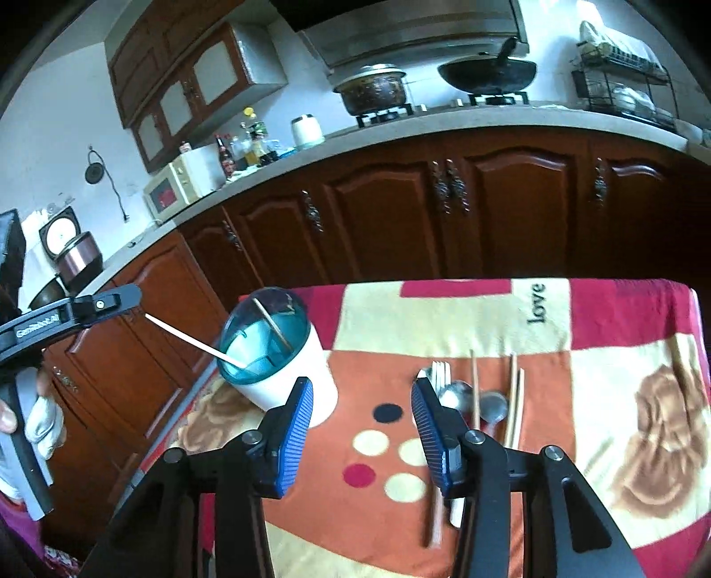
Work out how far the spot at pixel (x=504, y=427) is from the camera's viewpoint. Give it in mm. 237 mm or so.
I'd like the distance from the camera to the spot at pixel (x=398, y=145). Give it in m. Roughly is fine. 0.59 m, roughly.
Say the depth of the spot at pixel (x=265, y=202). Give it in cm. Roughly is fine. Looks like 84 cm.
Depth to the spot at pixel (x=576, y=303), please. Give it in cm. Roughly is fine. Maybe 27 cm.
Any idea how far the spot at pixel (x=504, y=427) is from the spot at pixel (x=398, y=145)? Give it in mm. 646 mm or so.
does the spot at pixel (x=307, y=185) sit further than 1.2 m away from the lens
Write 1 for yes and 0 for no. 0
